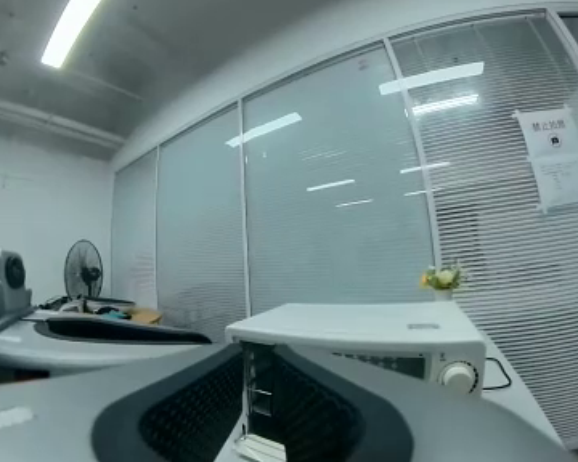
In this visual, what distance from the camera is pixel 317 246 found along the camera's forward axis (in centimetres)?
135.8

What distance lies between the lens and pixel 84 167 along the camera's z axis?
8.088 feet

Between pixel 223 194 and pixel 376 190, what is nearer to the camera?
pixel 376 190

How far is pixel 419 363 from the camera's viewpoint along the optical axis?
306 millimetres

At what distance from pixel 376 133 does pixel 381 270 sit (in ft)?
2.35

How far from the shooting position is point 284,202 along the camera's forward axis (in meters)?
1.47

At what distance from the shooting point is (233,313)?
62.39 inches

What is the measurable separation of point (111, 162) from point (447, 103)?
12.267 ft

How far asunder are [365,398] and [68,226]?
3.41 meters

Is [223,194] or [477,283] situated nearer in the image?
[477,283]

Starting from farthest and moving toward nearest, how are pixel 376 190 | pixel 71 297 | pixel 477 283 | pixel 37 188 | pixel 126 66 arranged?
pixel 126 66
pixel 37 188
pixel 71 297
pixel 376 190
pixel 477 283

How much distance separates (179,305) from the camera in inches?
73.38

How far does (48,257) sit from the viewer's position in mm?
1967

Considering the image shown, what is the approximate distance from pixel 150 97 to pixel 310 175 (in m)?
2.43

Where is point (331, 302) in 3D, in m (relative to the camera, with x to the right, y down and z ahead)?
(0.235, 0.387, 1.294)

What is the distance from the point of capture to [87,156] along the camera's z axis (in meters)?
2.52

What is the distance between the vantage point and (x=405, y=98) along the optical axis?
1161mm

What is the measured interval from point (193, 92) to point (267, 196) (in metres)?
1.43

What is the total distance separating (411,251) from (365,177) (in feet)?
1.45

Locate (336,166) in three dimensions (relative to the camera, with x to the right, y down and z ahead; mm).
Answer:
(269, -363, 1337)

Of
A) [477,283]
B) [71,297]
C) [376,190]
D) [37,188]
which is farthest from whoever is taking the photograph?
[37,188]

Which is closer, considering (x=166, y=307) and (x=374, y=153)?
(x=374, y=153)

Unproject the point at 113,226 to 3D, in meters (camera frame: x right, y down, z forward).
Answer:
(-2.231, -0.049, 2.616)
